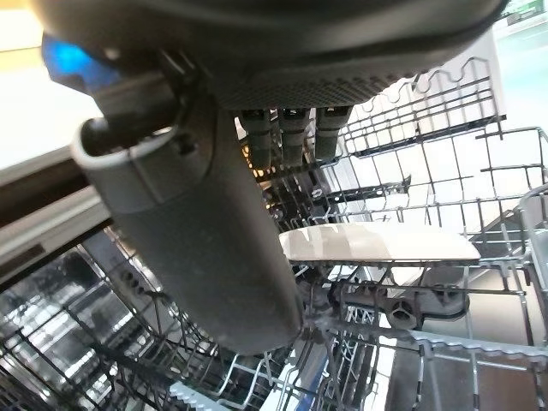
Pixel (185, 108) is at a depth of 48 millimetres.
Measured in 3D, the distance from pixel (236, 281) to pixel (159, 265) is 20 millimetres.
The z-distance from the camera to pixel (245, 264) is 68 millimetres.
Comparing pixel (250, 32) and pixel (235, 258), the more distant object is pixel (235, 258).
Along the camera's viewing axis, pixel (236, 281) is 70 millimetres out.
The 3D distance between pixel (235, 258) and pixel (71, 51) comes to 52 millimetres.
